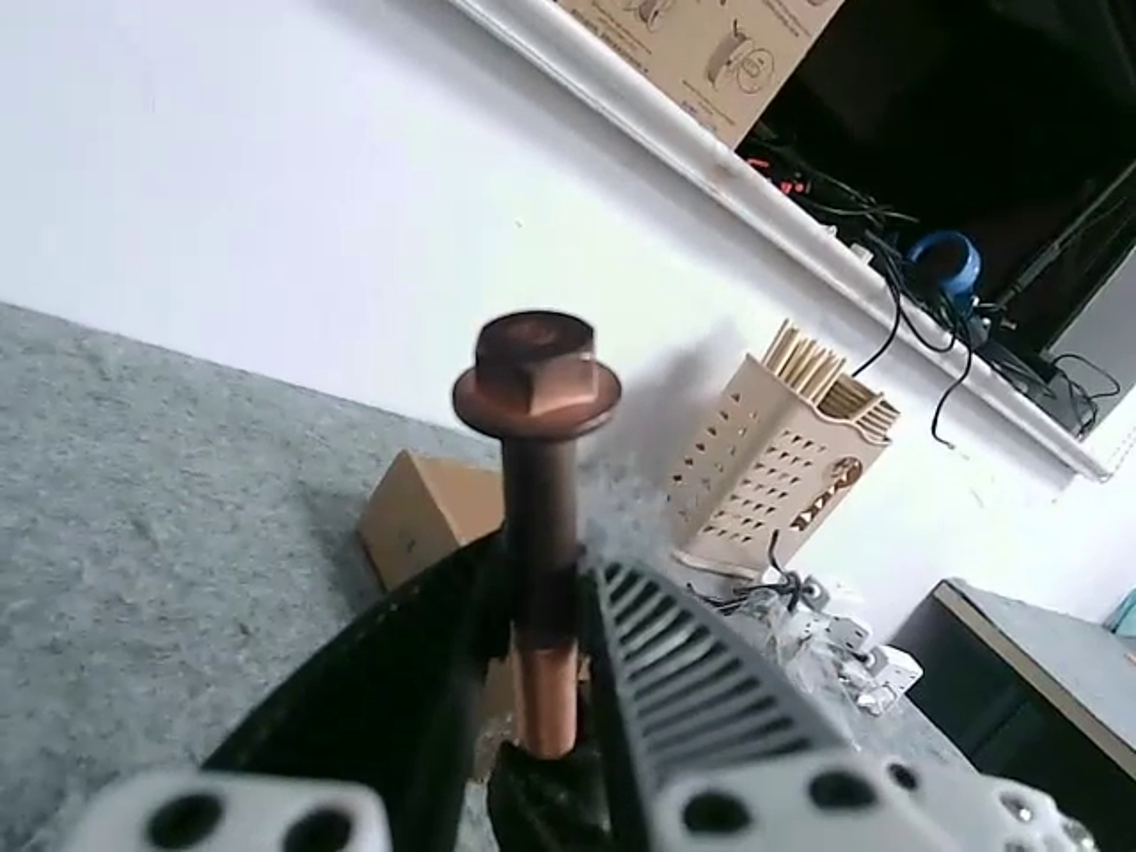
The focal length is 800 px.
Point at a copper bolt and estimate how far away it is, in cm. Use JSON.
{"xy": [538, 391], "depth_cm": 9.5}
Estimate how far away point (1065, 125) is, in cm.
104.7
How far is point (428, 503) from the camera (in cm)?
36.4
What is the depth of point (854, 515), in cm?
97.6
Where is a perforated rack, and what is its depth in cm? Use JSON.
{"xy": [767, 465], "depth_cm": 59.8}
